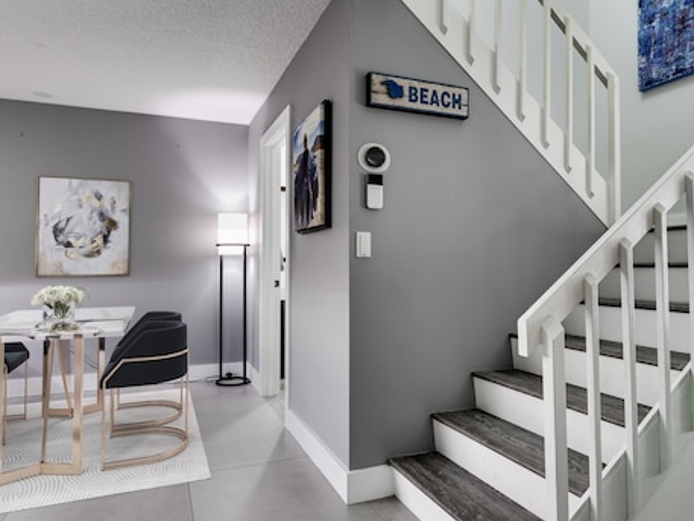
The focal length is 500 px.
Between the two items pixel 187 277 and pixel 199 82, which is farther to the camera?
pixel 187 277

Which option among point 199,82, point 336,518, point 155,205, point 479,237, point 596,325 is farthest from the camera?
point 155,205

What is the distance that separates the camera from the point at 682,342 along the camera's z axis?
2.12m

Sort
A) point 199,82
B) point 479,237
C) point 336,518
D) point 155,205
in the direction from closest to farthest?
point 336,518, point 479,237, point 199,82, point 155,205

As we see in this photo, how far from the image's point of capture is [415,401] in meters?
2.51

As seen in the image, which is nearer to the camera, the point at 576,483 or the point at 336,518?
the point at 576,483

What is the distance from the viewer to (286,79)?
3580mm

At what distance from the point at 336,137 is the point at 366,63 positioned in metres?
0.39

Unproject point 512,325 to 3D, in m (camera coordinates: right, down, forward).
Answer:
(0.91, 0.36, 2.74)

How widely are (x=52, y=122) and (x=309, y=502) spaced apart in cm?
400

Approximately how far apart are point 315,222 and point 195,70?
175 cm

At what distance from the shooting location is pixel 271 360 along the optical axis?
4.27 meters

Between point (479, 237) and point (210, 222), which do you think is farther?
point (210, 222)

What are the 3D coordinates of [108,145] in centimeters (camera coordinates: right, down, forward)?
(-221, -107, 458)

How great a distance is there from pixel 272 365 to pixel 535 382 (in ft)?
7.99

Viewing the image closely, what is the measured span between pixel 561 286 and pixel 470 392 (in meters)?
1.30

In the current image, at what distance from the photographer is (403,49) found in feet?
8.28

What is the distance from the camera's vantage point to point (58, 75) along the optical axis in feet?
12.2

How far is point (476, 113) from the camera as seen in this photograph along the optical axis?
2665mm

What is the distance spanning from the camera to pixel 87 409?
146 inches

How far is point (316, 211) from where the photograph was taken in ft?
9.03

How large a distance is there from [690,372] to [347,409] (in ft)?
4.64

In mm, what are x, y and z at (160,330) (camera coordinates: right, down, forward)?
(-1082, 405, 2864)
